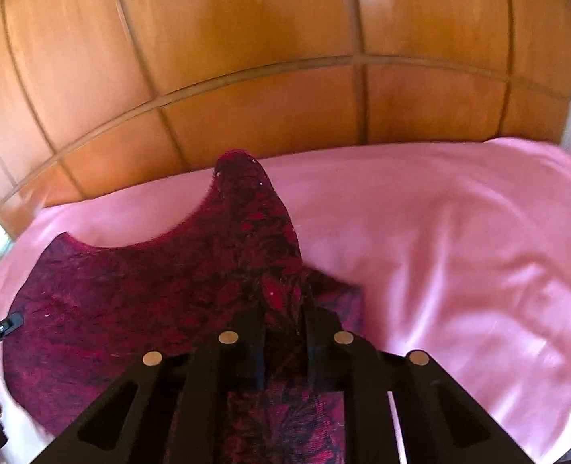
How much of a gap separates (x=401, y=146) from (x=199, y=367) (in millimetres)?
480

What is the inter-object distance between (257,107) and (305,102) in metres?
0.084

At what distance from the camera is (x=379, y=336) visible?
200 mm

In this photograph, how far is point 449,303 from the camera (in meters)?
0.205

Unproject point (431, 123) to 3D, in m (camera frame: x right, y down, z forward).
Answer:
(0.295, -0.218, 0.407)

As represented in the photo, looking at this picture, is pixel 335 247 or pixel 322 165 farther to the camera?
pixel 322 165

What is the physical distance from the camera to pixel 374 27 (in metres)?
0.279

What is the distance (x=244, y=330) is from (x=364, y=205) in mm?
282

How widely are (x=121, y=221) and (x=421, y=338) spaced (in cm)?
50.4

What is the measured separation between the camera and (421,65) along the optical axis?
32.0 cm

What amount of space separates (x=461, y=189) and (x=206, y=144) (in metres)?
0.455

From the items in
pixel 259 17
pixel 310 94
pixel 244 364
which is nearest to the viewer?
pixel 244 364

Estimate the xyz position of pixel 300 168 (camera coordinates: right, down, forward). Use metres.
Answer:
(0.025, -0.107, 0.409)

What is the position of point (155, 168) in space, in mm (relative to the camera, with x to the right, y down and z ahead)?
(-282, -137, 478)

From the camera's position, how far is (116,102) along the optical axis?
0.351 meters

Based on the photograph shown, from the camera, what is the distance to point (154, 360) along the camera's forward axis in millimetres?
62

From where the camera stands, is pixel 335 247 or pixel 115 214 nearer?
pixel 335 247

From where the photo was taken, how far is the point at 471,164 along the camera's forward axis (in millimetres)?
347

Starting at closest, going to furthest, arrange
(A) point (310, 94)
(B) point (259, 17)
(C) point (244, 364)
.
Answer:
(C) point (244, 364) → (B) point (259, 17) → (A) point (310, 94)

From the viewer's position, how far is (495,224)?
247mm

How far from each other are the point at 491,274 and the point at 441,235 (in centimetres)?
8.2

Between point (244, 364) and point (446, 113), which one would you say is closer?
point (244, 364)

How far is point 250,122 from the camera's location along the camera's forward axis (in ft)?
1.369
